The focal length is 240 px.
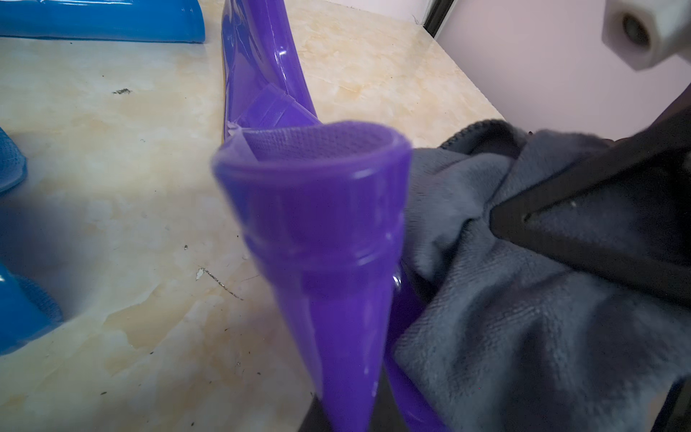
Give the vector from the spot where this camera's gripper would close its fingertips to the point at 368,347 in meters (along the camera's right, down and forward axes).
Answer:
(0.005, -0.017, -0.034)

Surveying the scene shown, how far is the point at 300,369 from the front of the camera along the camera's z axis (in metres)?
0.151

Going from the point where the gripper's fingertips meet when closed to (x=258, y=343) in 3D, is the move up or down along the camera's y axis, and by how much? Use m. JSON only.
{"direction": "down", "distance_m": 0.029}

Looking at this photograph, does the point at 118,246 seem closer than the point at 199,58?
Yes

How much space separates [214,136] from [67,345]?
0.534ft

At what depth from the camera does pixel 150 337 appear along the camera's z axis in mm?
136

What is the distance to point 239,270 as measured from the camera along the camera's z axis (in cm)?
16.9

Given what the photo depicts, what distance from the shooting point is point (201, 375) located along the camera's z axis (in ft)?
0.443

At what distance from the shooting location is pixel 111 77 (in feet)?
0.714

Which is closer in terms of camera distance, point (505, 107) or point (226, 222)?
point (226, 222)

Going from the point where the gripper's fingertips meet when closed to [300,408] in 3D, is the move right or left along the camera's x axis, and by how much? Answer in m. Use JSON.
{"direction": "left", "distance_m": 0.028}

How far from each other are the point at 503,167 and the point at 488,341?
0.076 metres

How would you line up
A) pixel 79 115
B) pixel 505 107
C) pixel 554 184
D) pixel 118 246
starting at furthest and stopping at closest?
1. pixel 505 107
2. pixel 79 115
3. pixel 118 246
4. pixel 554 184

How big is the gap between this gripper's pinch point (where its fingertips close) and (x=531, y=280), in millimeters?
79

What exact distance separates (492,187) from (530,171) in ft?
0.054

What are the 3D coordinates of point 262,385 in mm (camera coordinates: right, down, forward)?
(-50, 98, 141)

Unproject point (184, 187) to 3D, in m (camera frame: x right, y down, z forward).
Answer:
(-0.127, -0.015, 0.188)

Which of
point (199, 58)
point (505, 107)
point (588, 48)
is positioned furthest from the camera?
point (505, 107)

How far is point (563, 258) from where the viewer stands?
98 millimetres

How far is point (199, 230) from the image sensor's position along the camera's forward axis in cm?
17.5

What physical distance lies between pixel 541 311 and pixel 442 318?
3.5 cm

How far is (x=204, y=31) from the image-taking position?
27.4 cm

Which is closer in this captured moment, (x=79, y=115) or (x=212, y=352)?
(x=212, y=352)

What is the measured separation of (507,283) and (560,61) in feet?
1.821

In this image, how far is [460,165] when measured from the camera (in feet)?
0.399

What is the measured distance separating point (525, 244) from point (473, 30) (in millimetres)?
672

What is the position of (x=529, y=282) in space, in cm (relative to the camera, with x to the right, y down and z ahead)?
(7.5, 2.9, 9.9)
